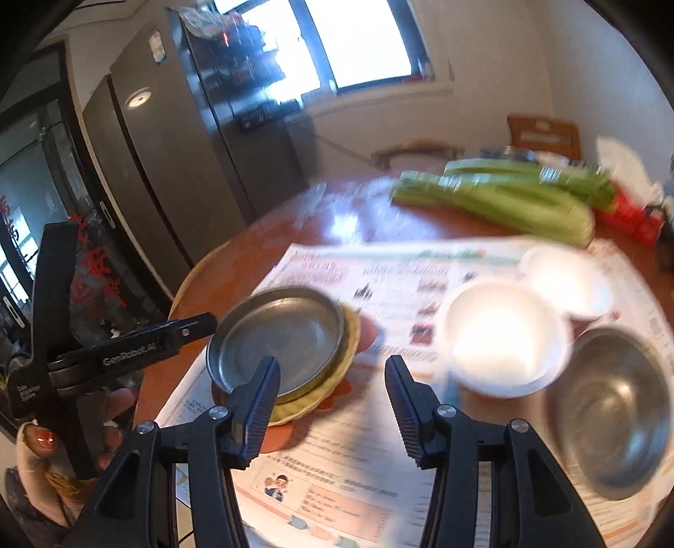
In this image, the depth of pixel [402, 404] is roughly 8.6 centimetres.
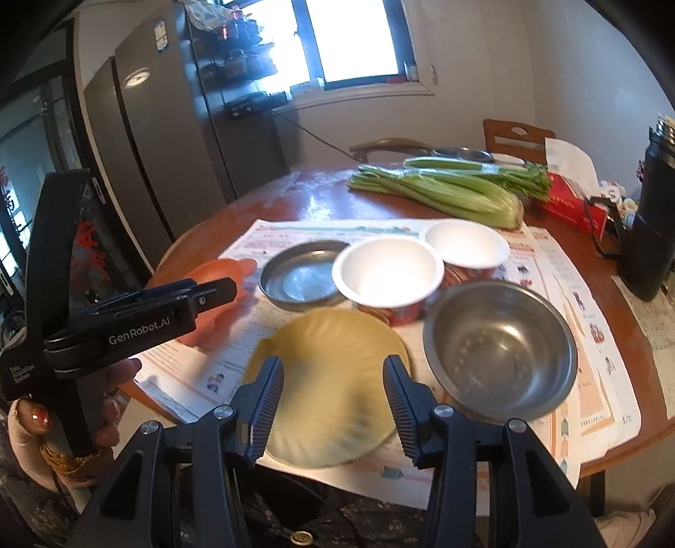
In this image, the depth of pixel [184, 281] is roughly 19.9 centimetres.
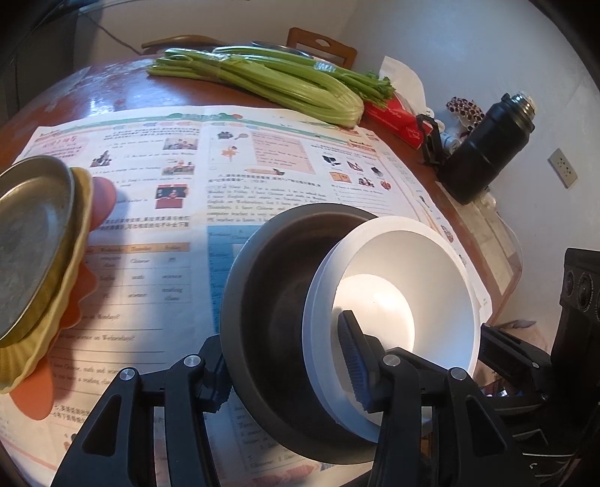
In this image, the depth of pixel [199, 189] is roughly 16.6 centimetres.
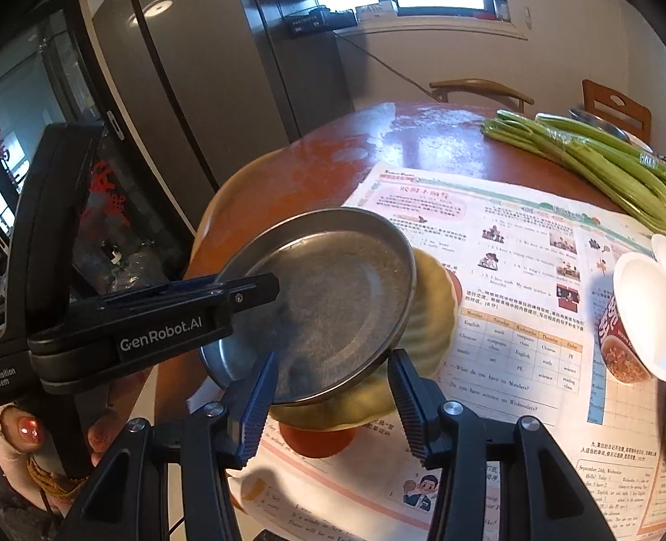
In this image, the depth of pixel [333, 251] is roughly 18.7 centimetres.
